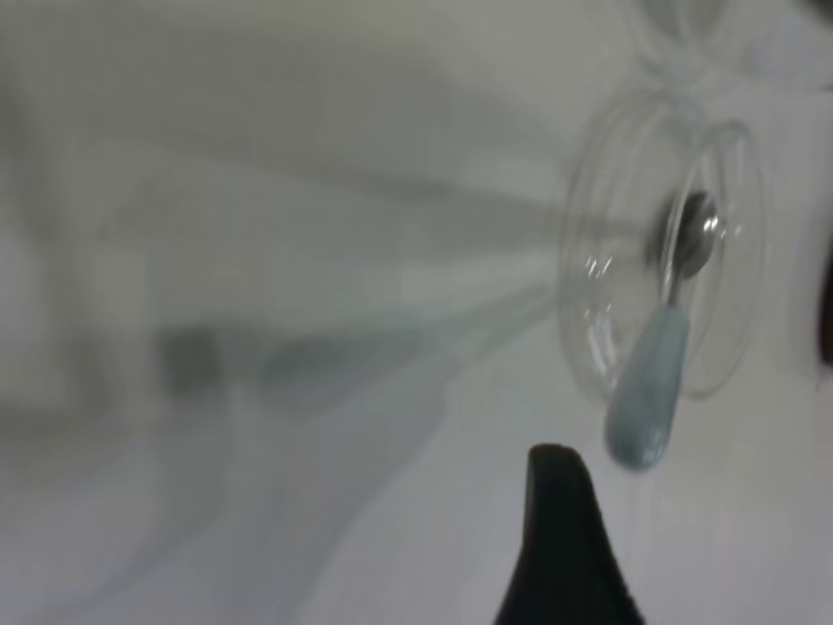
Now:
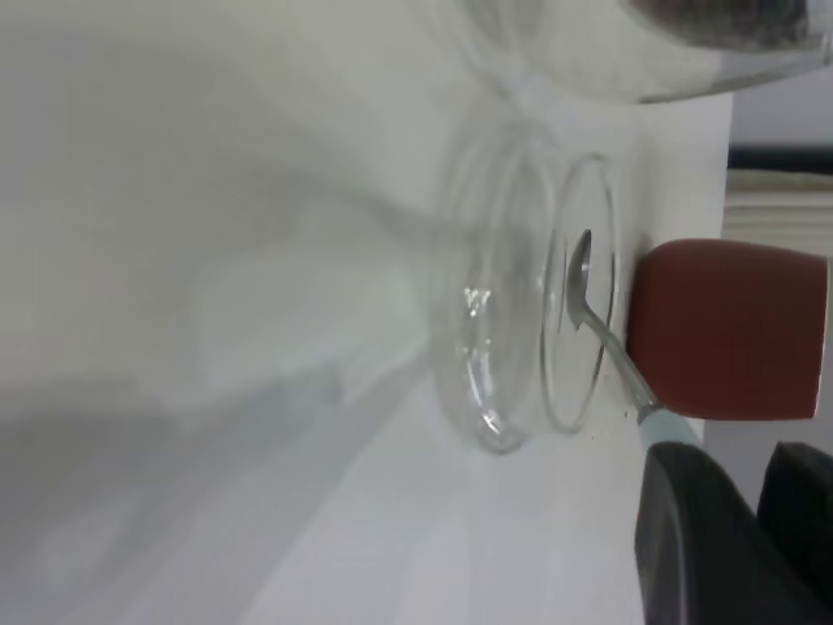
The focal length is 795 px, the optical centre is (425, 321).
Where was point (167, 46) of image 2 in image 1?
[392, 94]
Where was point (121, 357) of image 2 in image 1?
[358, 308]
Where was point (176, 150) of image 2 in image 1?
[396, 166]
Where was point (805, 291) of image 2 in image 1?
out of view
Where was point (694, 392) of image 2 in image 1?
out of view
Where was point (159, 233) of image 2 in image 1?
[383, 224]
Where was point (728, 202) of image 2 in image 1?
out of view
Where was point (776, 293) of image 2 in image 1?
out of view
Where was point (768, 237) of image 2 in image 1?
out of view
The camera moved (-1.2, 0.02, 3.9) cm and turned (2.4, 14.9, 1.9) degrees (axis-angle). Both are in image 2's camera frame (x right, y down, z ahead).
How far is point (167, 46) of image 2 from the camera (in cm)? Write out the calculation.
Match in image 1: (392, 94)
Lens distortion: small
Without the rotation = (392, 94) rotated by (-2.4, -14.9, -1.9) degrees = (172, 125)
Shift in y = 125 - 46 = 79 px
Pixels from centre = 125 - 321 = -196 px
Depth = (focal length · move down - pixels from centre · move ahead) / shift = (795 · 0.02 - (-196) · 3.9) / 79 = (15.9 - (-764.4)) / 79 = 780.3 / 79 = 9.9 cm
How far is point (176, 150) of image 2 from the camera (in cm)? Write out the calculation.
Match in image 1: (396, 166)
Lens distortion: small
Without the rotation = (396, 166) rotated by (-2.4, -14.9, -1.9) degrees = (178, 199)
Shift in y = 199 - 150 = 49 px
Pixels from centre = 199 - 321 = -122 px
Depth = (focal length · move down - pixels from centre · move ahead) / shift = (795 · 0.02 - (-122) · 3.9) / 49 = (15.9 - (-475.8)) / 49 = 491.7 / 49 = 10.0 cm
